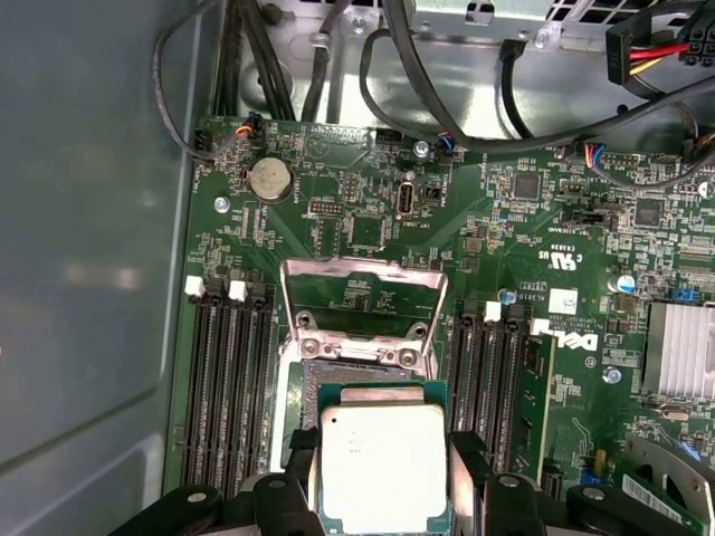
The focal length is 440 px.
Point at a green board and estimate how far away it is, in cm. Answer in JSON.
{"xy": [514, 240], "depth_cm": 21.1}
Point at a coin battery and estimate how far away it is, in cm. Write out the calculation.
Pixel: (269, 178)
Opposite edges: (254, 162), (288, 196)
Apparent span = √((288 − 254)² + (196 − 162)²) = 48 px
Physical span ≈ 2.3 cm
Depth = focal length × physical span / apparent span = 440 × 2.3 / 48 = 21.1 cm
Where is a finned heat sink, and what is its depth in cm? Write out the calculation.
Pixel: (678, 350)
Opposite edges: (678, 397), (685, 305)
Apparent span = √((685 − 678)² + (397 − 305)²) = 92 px
Physical span ≈ 4.2 cm
Depth = focal length × physical span / apparent span = 440 × 4.2 / 92 = 20.1 cm
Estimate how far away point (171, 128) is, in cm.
18.6
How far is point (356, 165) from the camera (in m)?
0.21
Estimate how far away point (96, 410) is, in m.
0.16
